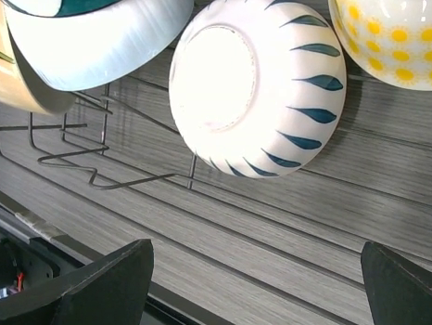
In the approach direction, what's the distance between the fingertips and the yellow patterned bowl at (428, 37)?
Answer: Approx. 6cm.
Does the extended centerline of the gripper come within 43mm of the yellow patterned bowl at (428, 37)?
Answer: no
